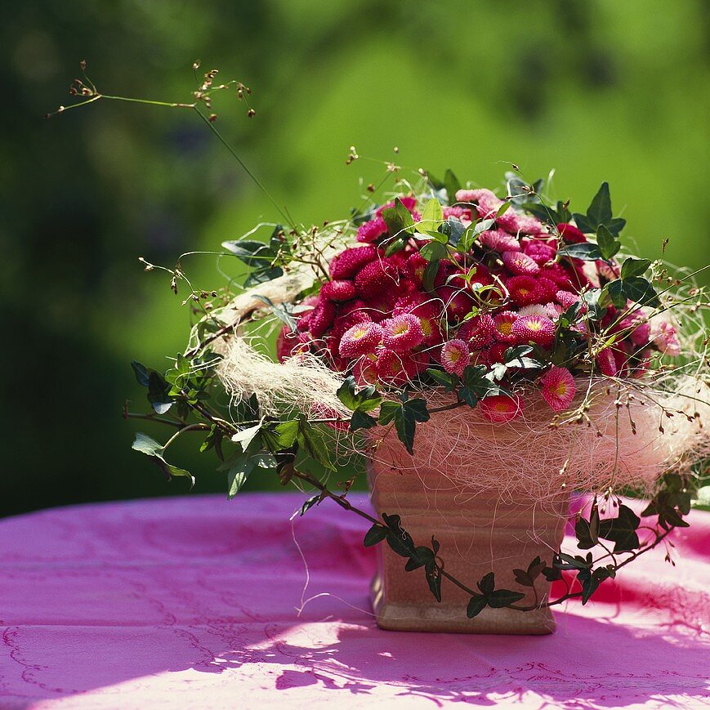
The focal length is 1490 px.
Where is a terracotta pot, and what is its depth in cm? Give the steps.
Pixel: (462, 553)
Edges: (372, 502), (548, 583)
Size in the image = √((548 − 372)² + (583 − 502)²) = 194 px
Real size ≈ 12.4 cm
Distance from the camera = focal length × real size / size in the image = 1490 × 12.4 / 194 = 95.2 cm
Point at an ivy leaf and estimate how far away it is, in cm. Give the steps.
Pixel: (158, 457)
Edges: (134, 435), (192, 484)
Size in the image = √((192 − 134)² + (484 − 435)²) = 76 px
Real size ≈ 4.7 cm
Distance from the camera = focal length × real size / size in the image = 1490 × 4.7 / 76 = 92.1 cm
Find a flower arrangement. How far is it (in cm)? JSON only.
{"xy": [484, 368], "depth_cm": 87.3}
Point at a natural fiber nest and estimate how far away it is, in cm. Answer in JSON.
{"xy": [523, 443], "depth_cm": 90.6}
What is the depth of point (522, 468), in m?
0.91
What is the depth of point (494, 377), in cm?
87.2
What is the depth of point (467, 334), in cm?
90.4
